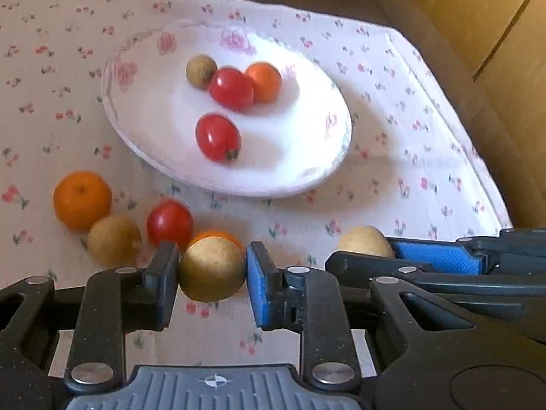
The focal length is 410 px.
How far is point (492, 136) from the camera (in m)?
0.74
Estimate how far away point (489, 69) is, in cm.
74.3
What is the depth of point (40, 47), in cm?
32.8
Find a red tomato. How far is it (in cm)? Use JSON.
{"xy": [169, 223], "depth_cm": 22.3}
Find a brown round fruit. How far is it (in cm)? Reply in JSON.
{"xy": [114, 240], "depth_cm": 20.8}
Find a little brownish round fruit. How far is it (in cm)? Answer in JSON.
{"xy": [200, 71], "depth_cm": 31.2}
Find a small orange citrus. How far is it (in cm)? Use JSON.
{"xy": [264, 81], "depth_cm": 31.6}
